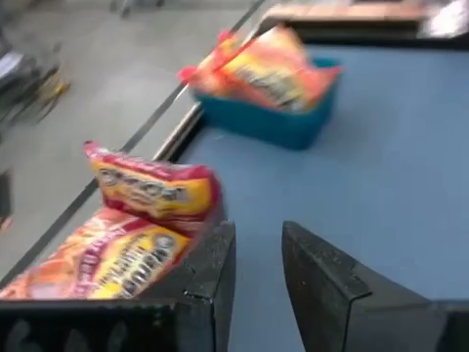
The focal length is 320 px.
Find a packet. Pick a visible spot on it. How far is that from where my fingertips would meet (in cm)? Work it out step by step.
Where the fingertips would meet: at (259, 234), depth ~ 11.0 cm
Packet: at (167, 194), depth ~ 27.8 cm
Ahead = object depth - fingertip depth = 27.8 - 11.0 = 16.8 cm
Right of the fingertips ~ -6.5 cm
Down from the fingertips ~ -0.6 cm
Total distance = sqrt(ahead**2 + right**2 + down**2) = sqrt(16.8**2 + (-6.5)**2 + (-0.6)**2) = 18.0 cm
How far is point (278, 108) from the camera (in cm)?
37.5
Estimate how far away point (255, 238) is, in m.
0.346
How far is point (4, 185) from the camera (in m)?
1.867
